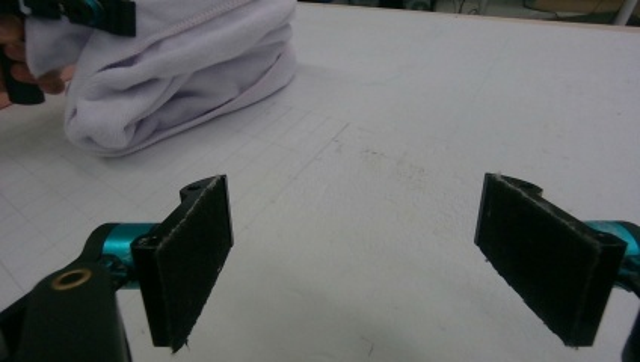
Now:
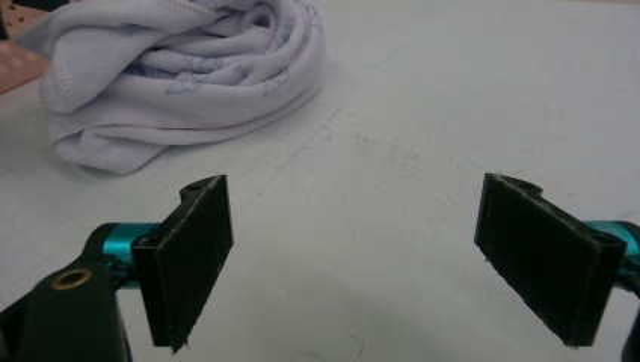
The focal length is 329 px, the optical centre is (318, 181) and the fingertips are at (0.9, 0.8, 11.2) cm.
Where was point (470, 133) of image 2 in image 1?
[473, 149]
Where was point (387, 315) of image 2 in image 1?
[395, 318]
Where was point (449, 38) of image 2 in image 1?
[452, 59]
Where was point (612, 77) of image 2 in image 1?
[609, 100]
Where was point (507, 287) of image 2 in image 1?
[508, 289]
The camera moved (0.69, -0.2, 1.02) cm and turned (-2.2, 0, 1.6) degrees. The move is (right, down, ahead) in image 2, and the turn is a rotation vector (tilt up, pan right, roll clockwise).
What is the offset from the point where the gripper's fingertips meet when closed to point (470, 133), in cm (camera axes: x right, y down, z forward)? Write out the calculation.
Same point in image 1: (473, 149)
Lens distortion: small
With the camera's turn undone = (473, 149) rotated by (2.2, 0, -1.6) degrees = (473, 132)
Shift in x = 473 − 470 = 3 px, too small to triangulate
Estimated depth ≈ 21.0 cm
Right of the camera = (x − centre x) × depth ÷ focal length = (470 − 318) × 21.0 ÷ 329 = 9.7 cm
Down from the camera = (y − centre y) × depth ÷ focal length = (133 − 181) × 21.0 ÷ 329 = -3.1 cm
From the fingertips = (right, down, depth) − fingertips = (9.7, -3.1, 21.0) − (0.9, 0.8, 11.2) = (8.8, -3.9, 9.8) cm
Between the fingers? no
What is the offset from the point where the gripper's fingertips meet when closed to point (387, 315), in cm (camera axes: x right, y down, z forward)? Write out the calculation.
Same point in image 1: (395, 318)
Lens distortion: small
With the camera's turn undone = (395, 318) rotated by (2.2, 0, -1.6) degrees = (397, 301)
Shift in y = 301 − 315 = -14 px
Pixels from centre = 301 − 181 = 120 px
Depth = (focal length × move down − pixels from centre × move ahead) ÷ shift = (329 × (-0.2) − 120 × 1.02) ÷ (-14) = (-65.8 − 122.4) ÷ (-14) = -188.2 ÷ (-14) = 13.4 cm
Right of the camera = (x − centre x) × depth ÷ focal length = (387 − 318) × 13.4 ÷ 329 = 2.8 cm
Down from the camera = (y − centre y) × depth ÷ focal length = (315 − 181) × 13.4 ÷ 329 = 5.5 cm
From the fingertips = (right, down, depth) − fingertips = (2.8, 5.5, 13.4) − (0.9, 0.8, 11.2) = (1.9, 4.7, 2.2) cm
Between the fingers? no
